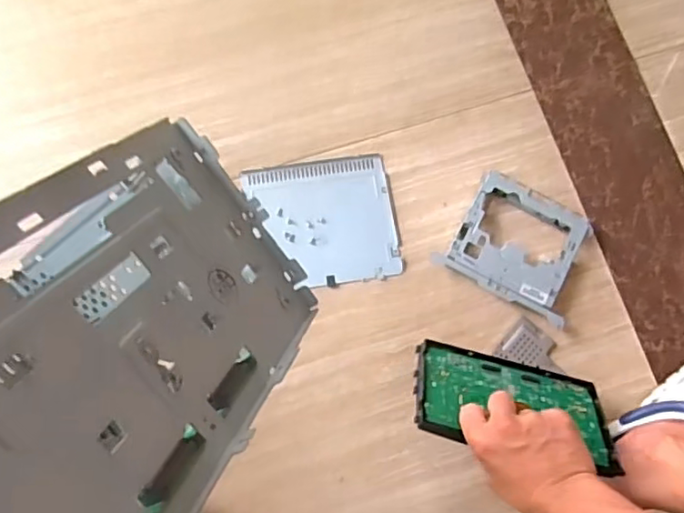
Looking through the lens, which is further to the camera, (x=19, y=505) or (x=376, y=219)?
(x=376, y=219)

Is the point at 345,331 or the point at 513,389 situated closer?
the point at 513,389

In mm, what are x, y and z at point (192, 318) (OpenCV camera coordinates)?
(-57, 24, 227)

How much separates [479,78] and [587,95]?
13.9cm

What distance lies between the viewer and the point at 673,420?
61.8 centimetres

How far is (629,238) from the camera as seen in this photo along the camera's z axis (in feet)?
2.453

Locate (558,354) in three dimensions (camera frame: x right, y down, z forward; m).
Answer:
(0.259, 0.118, 0.716)

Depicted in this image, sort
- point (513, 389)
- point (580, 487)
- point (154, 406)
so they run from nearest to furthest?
point (154, 406) < point (580, 487) < point (513, 389)

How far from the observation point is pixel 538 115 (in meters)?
0.775

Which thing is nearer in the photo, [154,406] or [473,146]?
[154,406]

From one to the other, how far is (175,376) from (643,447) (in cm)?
55.2

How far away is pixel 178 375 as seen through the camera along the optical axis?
209 millimetres

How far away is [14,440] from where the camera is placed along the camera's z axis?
0.154 meters

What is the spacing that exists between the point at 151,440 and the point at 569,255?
62.5 centimetres

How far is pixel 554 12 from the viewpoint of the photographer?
2.649 ft

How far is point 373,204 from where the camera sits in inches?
28.94

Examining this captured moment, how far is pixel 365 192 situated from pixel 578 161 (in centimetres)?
27.2

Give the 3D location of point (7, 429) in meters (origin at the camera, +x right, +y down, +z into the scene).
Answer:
(-0.089, 0.046, 0.154)

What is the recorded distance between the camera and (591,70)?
31.23 inches

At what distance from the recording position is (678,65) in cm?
80.6

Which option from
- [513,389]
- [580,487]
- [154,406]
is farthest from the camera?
[513,389]

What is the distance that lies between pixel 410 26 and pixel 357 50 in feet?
0.242

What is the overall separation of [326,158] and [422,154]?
12.0cm
